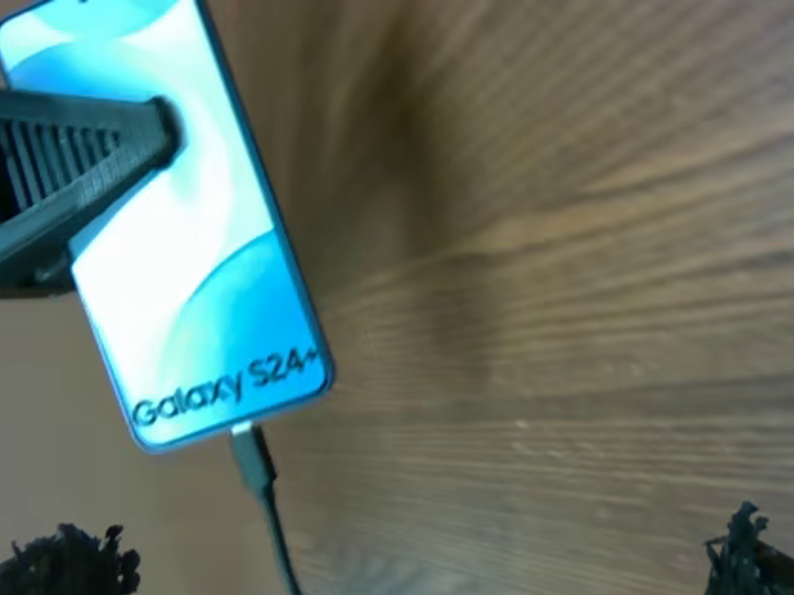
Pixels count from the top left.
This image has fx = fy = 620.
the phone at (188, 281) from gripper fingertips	14.2 cm
